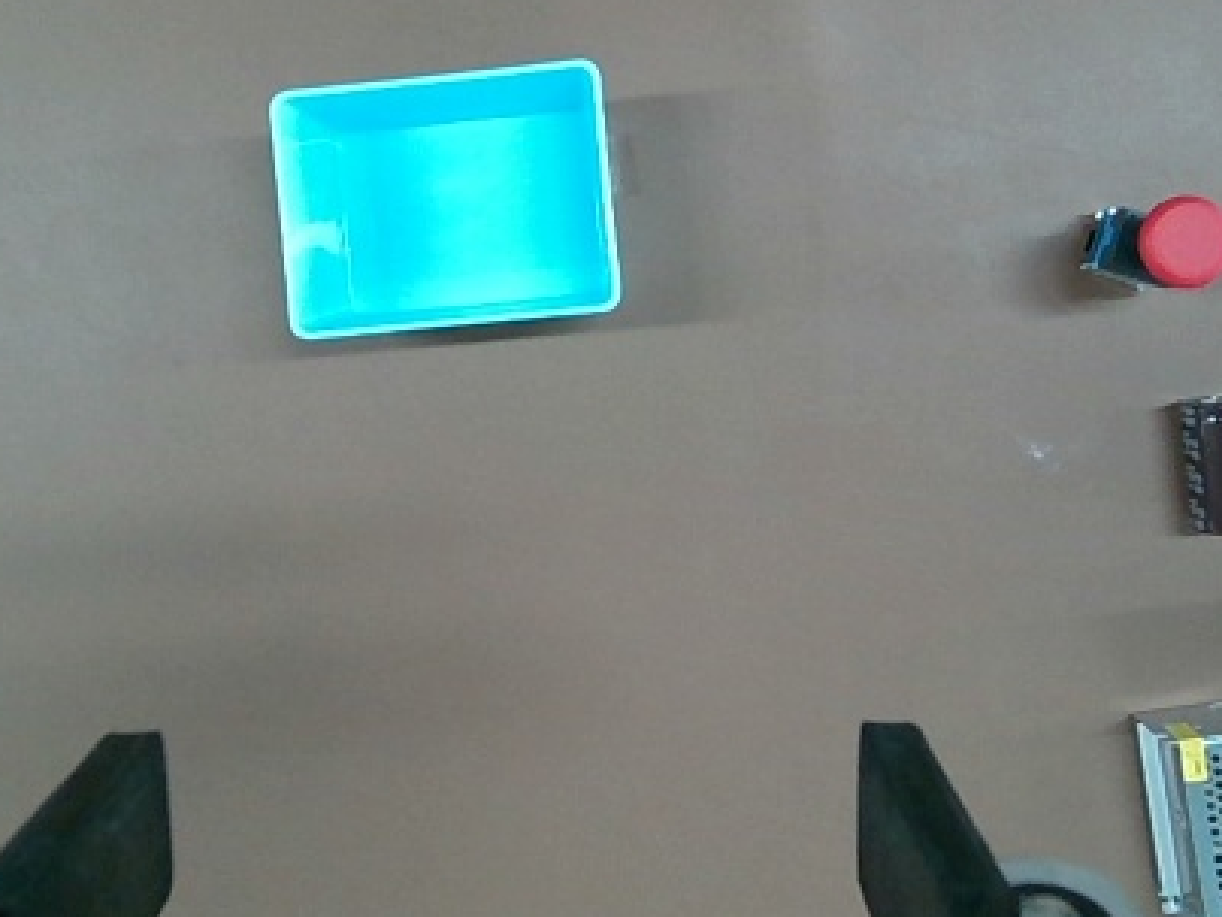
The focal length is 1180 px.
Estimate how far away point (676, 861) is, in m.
0.571
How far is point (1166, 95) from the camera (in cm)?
55.6
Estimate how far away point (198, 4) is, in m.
0.581
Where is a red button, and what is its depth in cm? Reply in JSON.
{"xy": [1184, 231], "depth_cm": 47.8}
